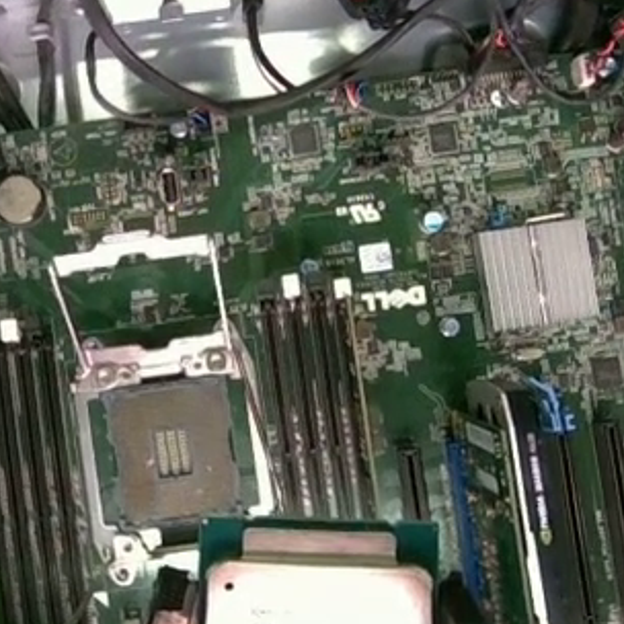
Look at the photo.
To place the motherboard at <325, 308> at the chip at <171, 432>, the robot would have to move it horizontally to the left in the image.
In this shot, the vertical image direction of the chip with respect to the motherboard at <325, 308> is down.
